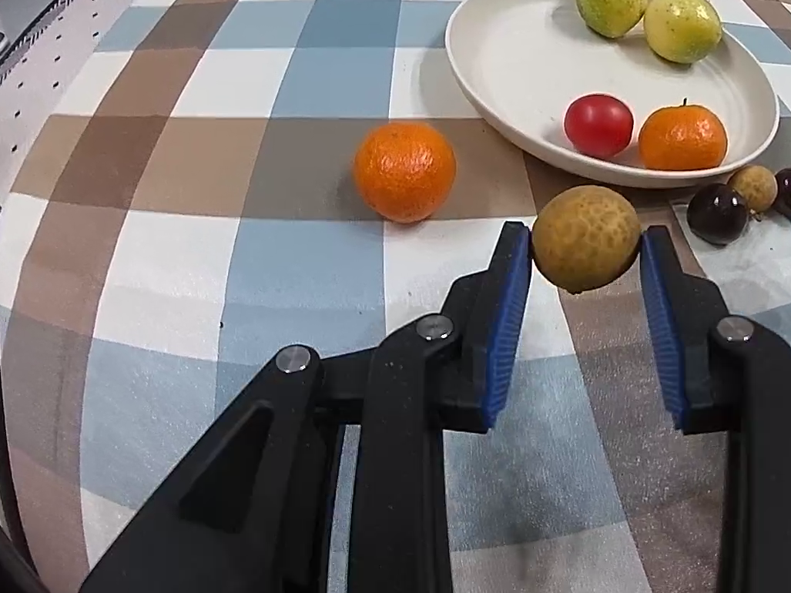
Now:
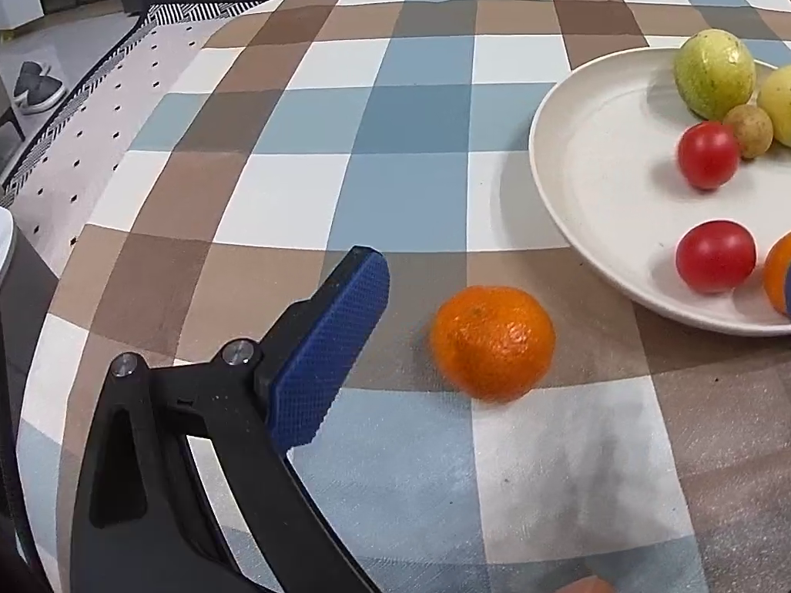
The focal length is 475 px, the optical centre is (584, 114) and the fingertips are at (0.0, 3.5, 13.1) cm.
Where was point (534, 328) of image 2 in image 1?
[439, 153]
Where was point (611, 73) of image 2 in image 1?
out of view
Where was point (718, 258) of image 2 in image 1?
[600, 123]
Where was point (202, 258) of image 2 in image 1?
[160, 128]
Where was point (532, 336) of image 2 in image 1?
[436, 157]
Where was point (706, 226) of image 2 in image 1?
[591, 97]
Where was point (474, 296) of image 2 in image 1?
[391, 127]
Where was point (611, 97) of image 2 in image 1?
[520, 11]
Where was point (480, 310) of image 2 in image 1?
[395, 134]
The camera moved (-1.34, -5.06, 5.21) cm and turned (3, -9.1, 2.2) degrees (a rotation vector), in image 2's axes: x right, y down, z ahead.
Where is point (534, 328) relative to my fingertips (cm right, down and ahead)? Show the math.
Match in image 1: (439, 153)
Lens distortion: too large to triangulate
Depth ≈ 16.5 cm
Right of the camera ≈ -1.9 cm
Down from the camera ≈ 8.0 cm
Offset = (right, down, depth) - fingertips = (-1.9, 8.0, 16.5) - (0.0, 3.5, 13.1) = (-1.9, 4.5, 3.4) cm
Between the fingers? no
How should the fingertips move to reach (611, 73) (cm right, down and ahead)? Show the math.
Match in image 1: out of view, so can't triangulate
Depth ≈ 33.4 cm
Right of the camera = (x - centre x) * depth / focal length = (611 - 584) * 33.4 / 475 = 1.9 cm
Down from the camera = (y - centre y) * depth / focal length = (73 - 114) * 33.4 / 475 = -2.9 cm
Offset = (right, down, depth) - fingertips = (1.9, -2.9, 33.4) - (0.0, 3.5, 13.1) = (1.9, -6.4, 20.3) cm
Between the fingers? no
